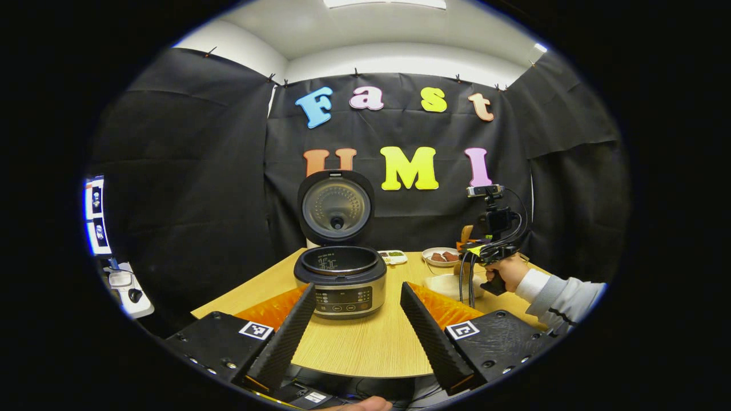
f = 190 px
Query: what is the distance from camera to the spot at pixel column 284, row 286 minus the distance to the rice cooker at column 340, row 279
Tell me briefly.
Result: 0.166 m behind.
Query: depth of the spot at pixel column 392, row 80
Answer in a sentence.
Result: It's roughly 0.983 m from the lens.
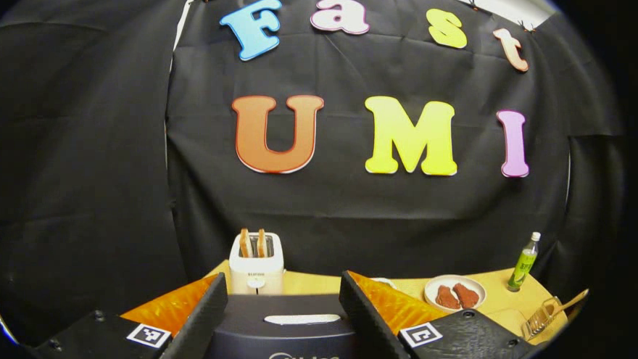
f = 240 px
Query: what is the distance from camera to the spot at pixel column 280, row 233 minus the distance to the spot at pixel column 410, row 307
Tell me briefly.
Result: 0.617 m behind.
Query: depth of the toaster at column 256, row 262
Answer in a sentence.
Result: It's roughly 0.447 m from the lens.
